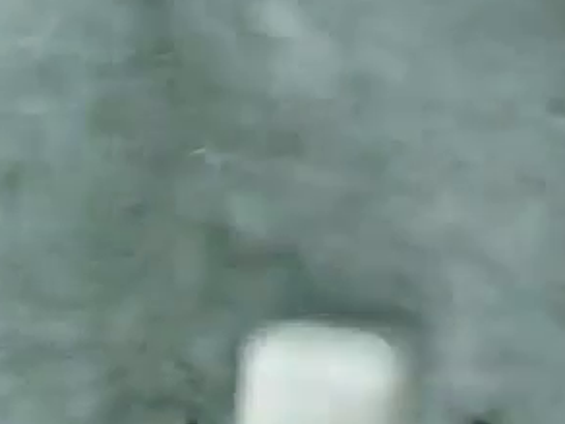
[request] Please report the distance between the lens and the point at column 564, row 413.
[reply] roughly 0.125 m
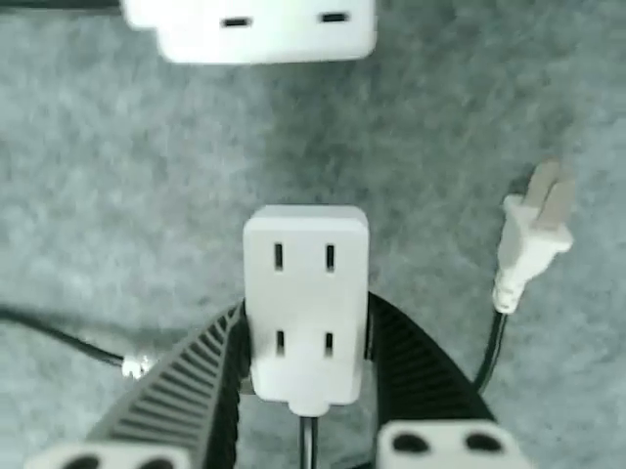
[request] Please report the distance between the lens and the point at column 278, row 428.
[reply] roughly 0.192 m
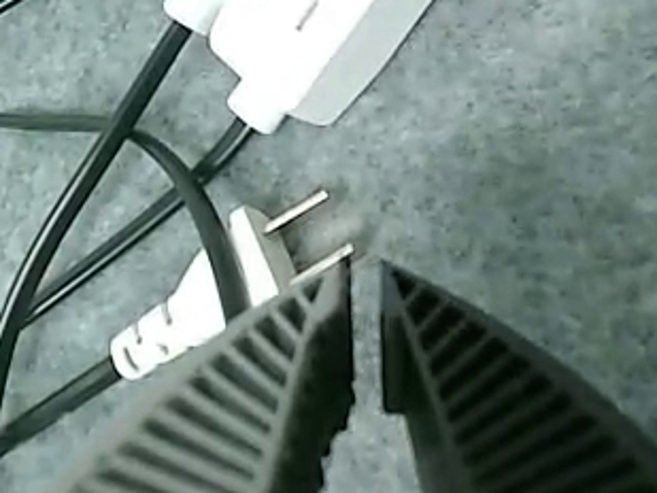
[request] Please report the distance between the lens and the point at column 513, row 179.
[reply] roughly 0.149 m
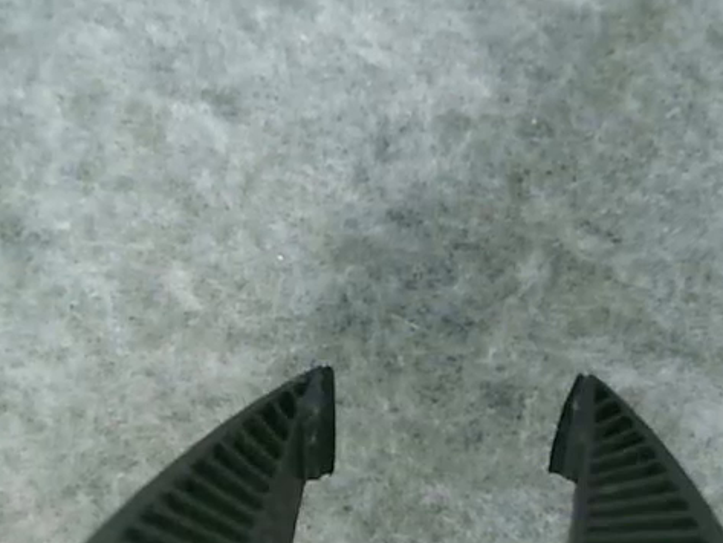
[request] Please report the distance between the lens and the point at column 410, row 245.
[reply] roughly 0.135 m
